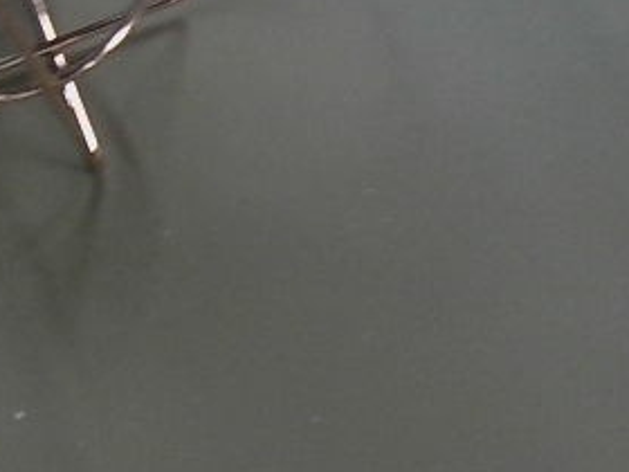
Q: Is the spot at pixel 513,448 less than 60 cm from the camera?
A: Yes
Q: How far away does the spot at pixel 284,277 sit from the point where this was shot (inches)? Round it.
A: 11 in
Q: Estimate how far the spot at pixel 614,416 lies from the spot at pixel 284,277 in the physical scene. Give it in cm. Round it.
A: 10 cm
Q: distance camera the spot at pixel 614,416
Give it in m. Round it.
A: 0.28 m
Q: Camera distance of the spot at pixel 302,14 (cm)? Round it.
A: 31 cm
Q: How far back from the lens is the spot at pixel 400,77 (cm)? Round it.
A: 31 cm
